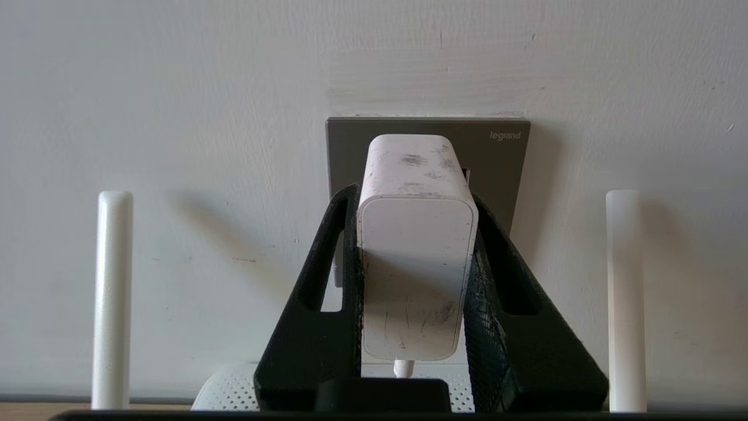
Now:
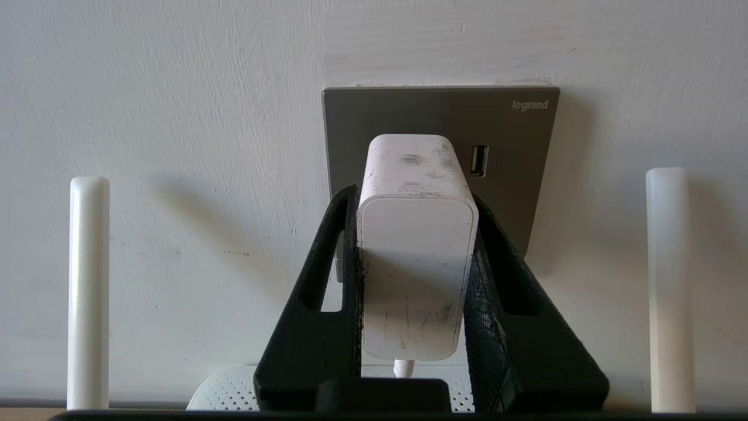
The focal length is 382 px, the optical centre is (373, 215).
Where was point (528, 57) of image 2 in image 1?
[504, 94]
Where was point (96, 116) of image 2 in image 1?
[122, 136]
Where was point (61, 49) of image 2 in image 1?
[96, 79]
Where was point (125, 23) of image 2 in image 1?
[154, 58]
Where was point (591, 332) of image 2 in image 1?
hidden
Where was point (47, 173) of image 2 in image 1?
[75, 186]
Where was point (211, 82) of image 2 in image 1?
[228, 109]
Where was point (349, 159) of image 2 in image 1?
[348, 179]
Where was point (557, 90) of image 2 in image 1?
[528, 123]
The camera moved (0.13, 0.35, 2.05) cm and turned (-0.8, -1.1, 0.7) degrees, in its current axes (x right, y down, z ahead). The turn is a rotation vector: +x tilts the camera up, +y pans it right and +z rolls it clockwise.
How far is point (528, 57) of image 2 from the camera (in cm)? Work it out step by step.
In image 1: (504, 94)
Lens distortion: small
With the camera's turn undone = (504, 94) rotated by (0.8, 1.1, -0.7) degrees = (511, 86)
Disparity in y = 86 - 57 = 29 px
Pixels from centre = 86 - 215 = -129 px
Depth = (focal length × move down - pixels from centre × move ahead) / disparity = (382 × 0.35 - (-129) × 2.05) / 29 = (133.7 - (-264.45)) / 29 = 398.15 / 29 = 13.7 cm
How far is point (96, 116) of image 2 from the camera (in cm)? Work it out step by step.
In image 1: (122, 136)
Lens distortion: small
With the camera's turn undone = (122, 136) rotated by (0.8, 1.1, -0.7) degrees = (131, 134)
Disparity in x = 131 - 96 = 35 px
Pixels from centre = 131 - 373 = -242 px
Depth = (focal length × move right - pixels from centre × move ahead) / disparity = (382 × 0.13 - (-242) × 2.05) / 35 = (49.66 - (-496.1)) / 35 = 545.76 / 35 = 15.6 cm
